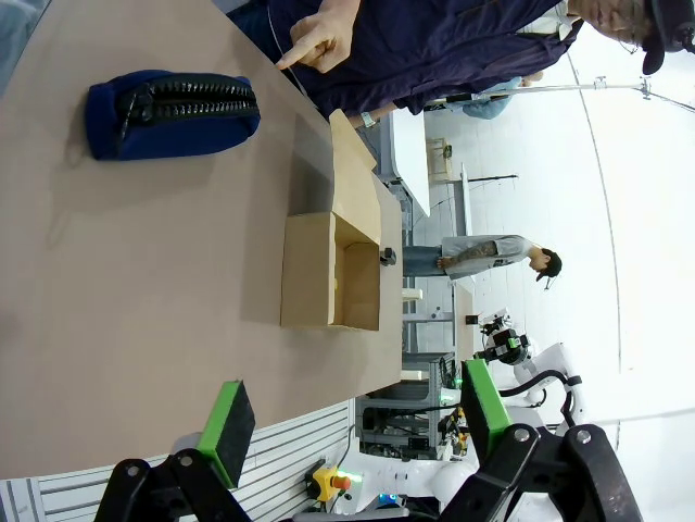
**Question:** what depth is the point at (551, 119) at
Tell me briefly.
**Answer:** It's 407.4 centimetres away.

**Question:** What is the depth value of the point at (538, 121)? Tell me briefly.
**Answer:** Maybe 414.7 centimetres.

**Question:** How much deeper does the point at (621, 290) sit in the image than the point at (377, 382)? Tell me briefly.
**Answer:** Around 245.2 centimetres deeper.

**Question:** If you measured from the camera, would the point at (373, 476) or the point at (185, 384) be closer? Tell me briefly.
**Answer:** It looks like the point at (185, 384) is nearer.

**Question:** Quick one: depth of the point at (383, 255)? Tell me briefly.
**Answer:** Approximately 104.9 centimetres.

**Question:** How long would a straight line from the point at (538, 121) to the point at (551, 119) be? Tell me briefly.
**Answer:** 17.0 centimetres or so.

